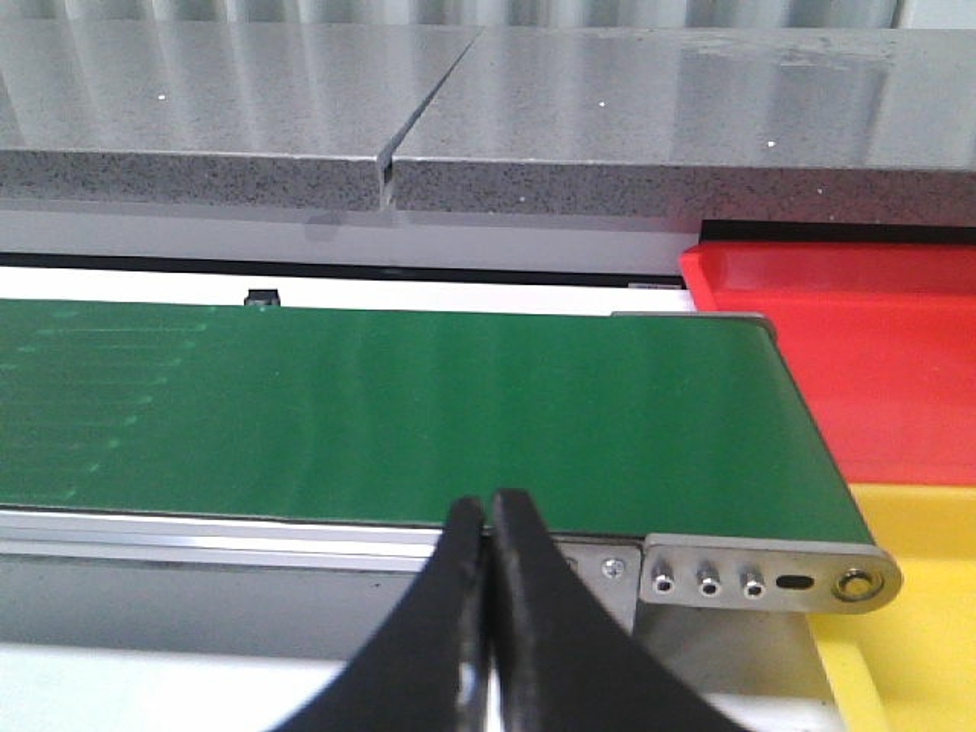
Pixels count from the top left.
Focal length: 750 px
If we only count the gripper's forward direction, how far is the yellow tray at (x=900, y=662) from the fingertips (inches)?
5.0
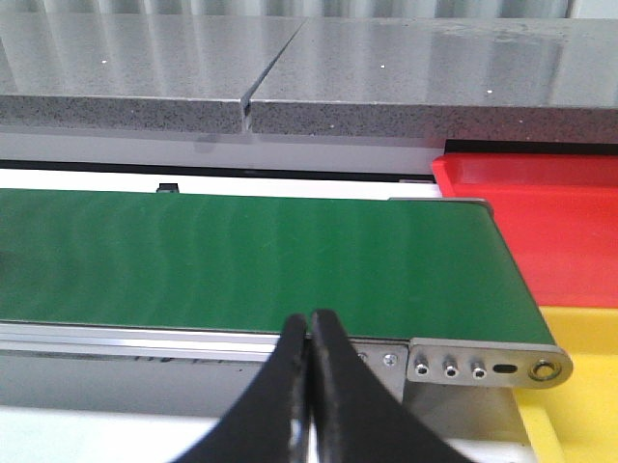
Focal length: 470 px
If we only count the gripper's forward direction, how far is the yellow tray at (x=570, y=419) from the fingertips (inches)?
5.0
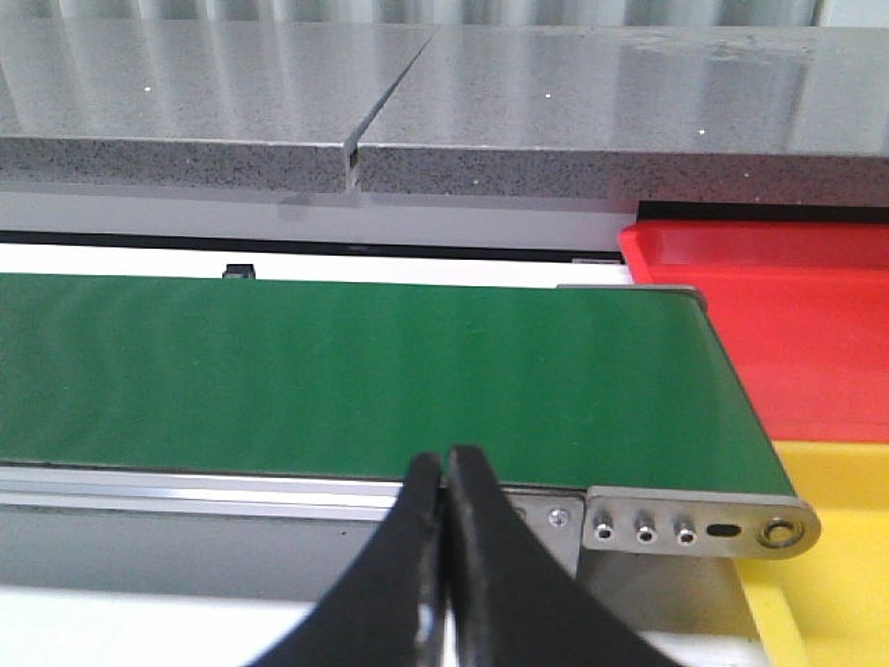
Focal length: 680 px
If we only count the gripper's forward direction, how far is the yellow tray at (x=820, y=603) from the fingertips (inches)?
5.0
